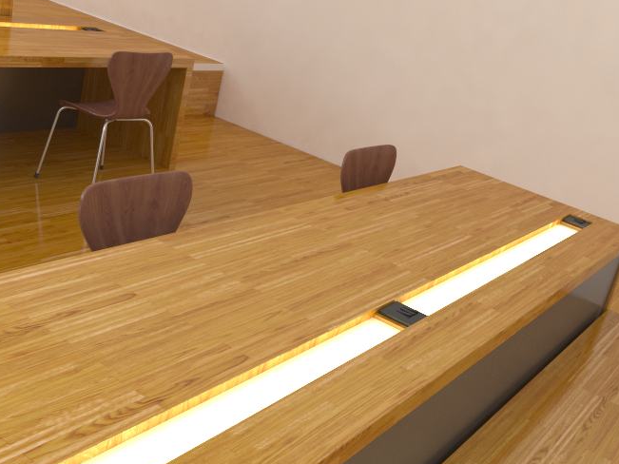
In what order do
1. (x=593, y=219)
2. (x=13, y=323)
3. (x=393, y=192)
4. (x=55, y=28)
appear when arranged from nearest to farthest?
(x=13, y=323) < (x=393, y=192) < (x=593, y=219) < (x=55, y=28)

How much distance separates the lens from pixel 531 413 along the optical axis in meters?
2.28

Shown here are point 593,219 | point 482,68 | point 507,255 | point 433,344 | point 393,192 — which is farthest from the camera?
point 482,68

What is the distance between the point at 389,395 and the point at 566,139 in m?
3.45

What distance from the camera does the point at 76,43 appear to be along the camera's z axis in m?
4.04

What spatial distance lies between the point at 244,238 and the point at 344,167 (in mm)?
815

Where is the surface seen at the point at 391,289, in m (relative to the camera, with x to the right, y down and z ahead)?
(0.20, 0.14, 2.04)

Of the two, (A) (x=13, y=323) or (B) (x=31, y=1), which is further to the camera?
(B) (x=31, y=1)

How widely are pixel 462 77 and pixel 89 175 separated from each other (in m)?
2.20

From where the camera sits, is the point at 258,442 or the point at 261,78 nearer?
the point at 258,442

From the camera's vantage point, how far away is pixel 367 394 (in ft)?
5.03

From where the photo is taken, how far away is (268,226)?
2.26 meters

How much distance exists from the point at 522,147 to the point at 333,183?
3.66 ft

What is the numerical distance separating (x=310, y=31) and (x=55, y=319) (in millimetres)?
4192

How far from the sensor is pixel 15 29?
13.2 feet

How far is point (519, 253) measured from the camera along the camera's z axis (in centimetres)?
263

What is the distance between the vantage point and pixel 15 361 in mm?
1373

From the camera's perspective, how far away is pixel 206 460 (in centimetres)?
124

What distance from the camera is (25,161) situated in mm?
4144

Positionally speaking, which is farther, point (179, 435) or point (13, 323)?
point (13, 323)

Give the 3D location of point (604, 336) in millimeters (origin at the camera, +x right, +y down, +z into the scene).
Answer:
(1035, 366, 2939)

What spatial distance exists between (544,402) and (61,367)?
1.47m

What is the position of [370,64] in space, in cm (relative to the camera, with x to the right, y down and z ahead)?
(38, -104, 524)
